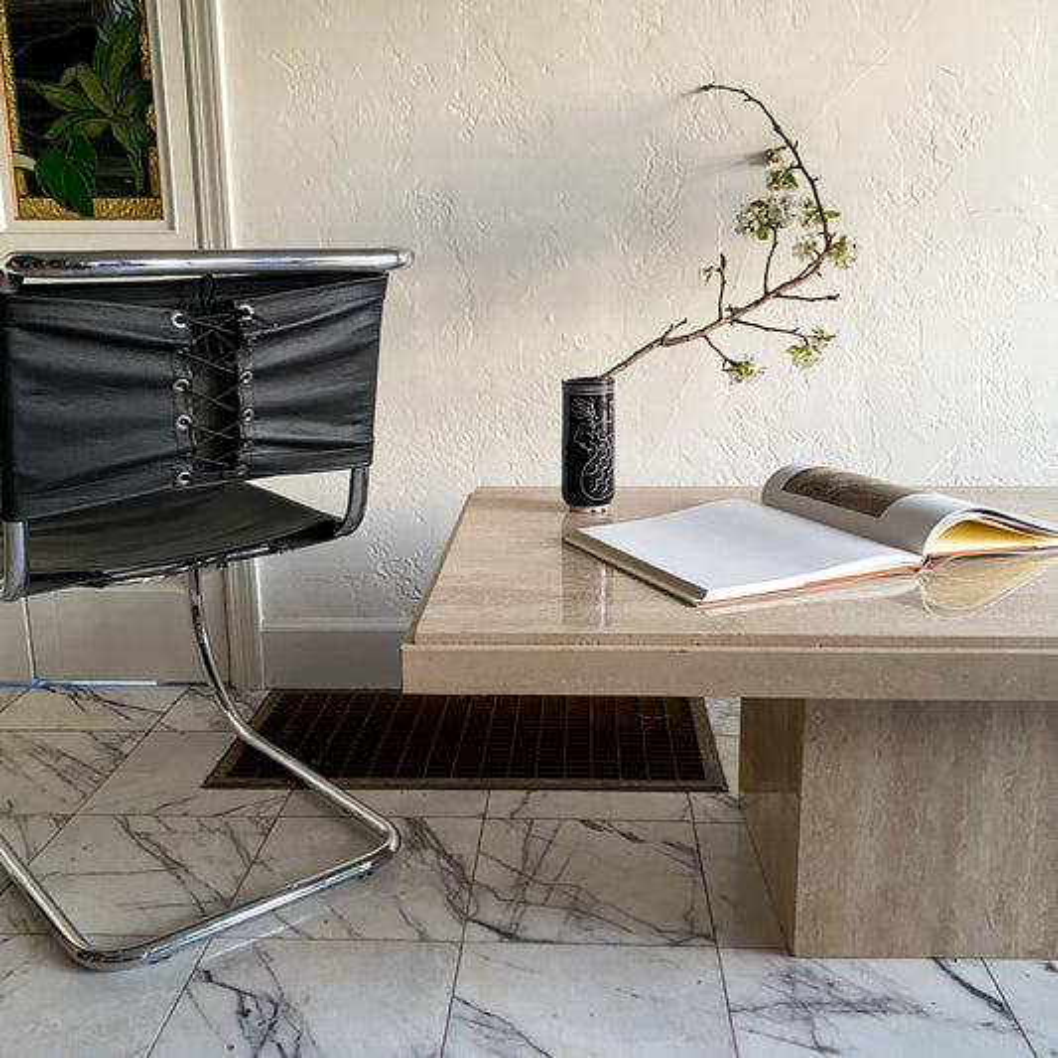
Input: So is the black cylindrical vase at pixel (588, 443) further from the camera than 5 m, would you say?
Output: no
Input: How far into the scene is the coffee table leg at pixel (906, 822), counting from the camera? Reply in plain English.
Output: 2.14 m.
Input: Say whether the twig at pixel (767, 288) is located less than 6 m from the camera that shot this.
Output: yes
